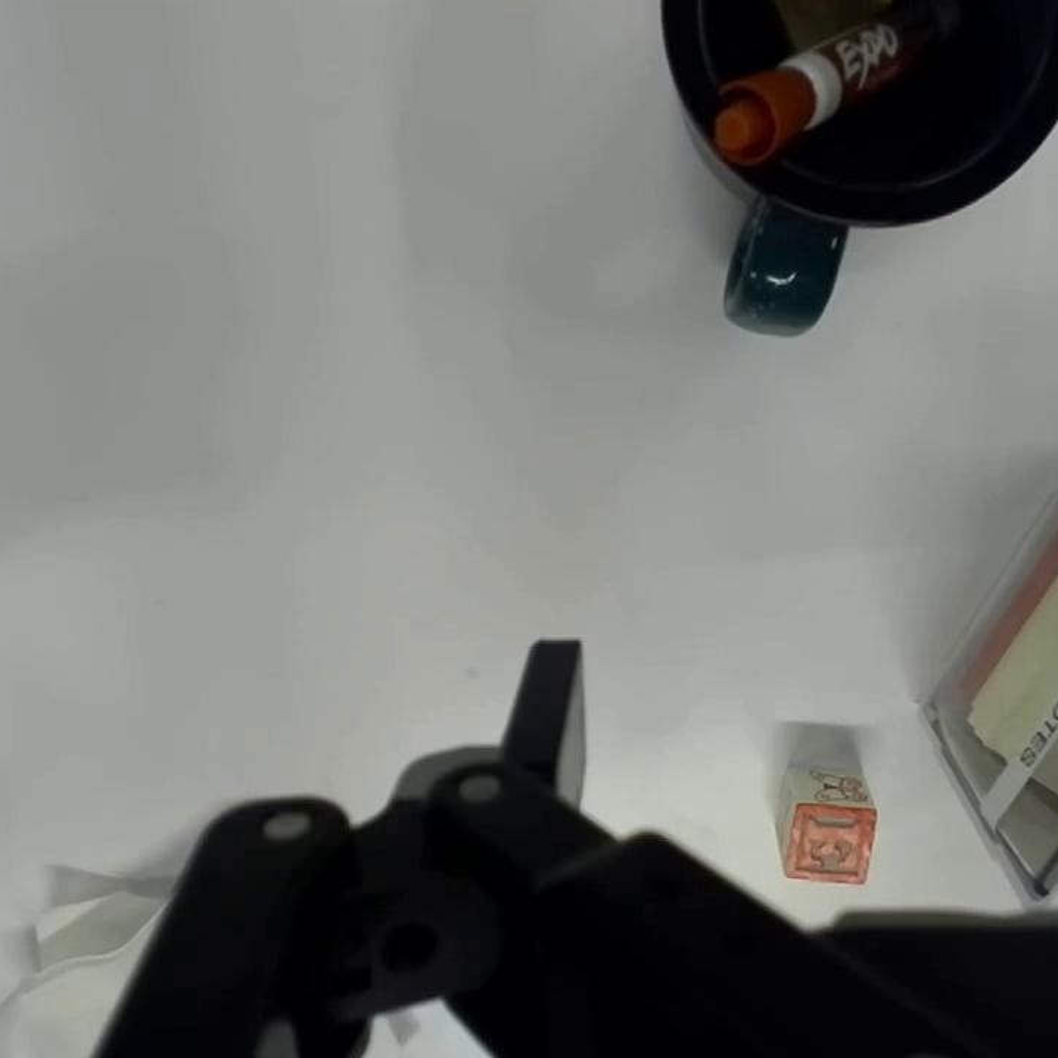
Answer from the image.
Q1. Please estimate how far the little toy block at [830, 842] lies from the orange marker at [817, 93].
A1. Approximately 9.8 in.

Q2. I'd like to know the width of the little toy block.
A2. Approximately 1.3 in.

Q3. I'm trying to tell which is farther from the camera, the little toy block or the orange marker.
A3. The little toy block.

